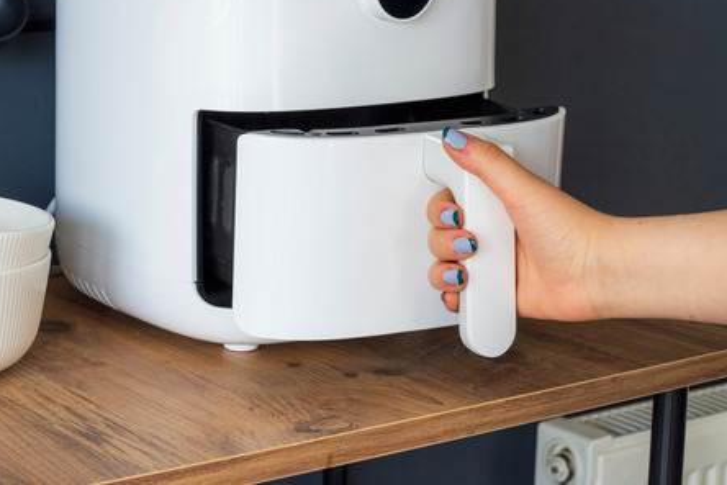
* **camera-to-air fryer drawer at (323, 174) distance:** 1.24 m
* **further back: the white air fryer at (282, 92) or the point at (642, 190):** The point at (642, 190)
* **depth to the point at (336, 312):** 1.26 m
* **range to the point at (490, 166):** 1.22 m
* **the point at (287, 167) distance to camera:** 1.24 m
